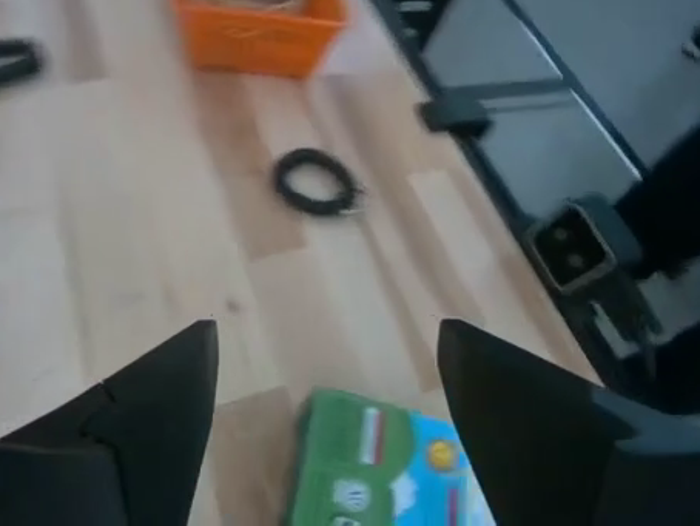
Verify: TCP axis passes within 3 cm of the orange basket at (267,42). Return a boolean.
False

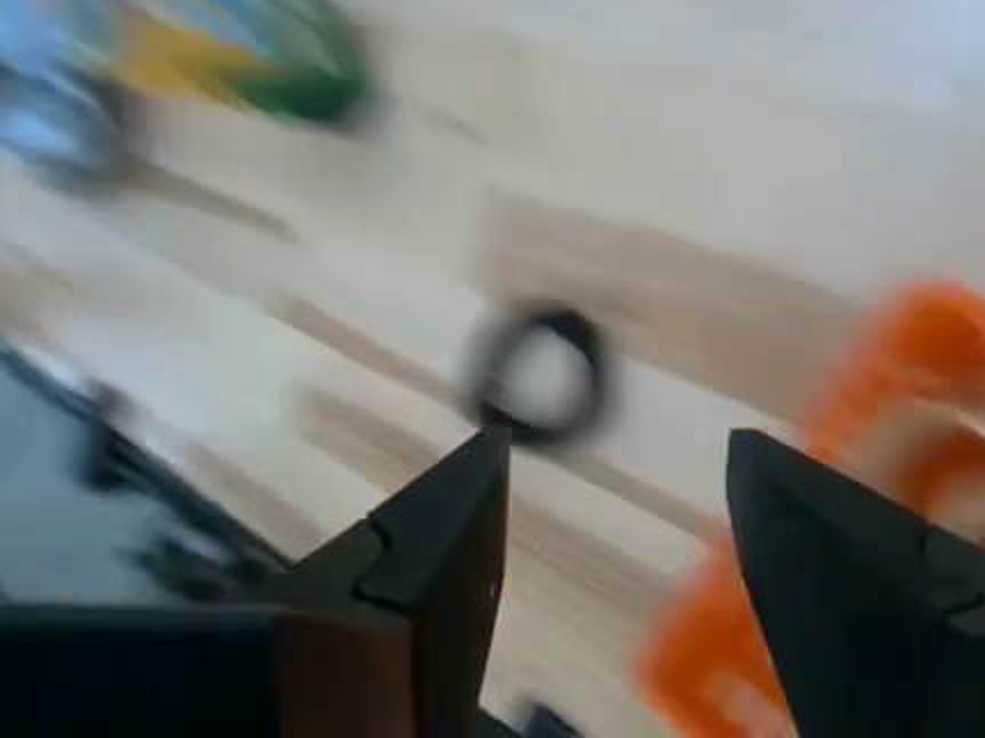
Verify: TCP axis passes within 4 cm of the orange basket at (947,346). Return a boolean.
False

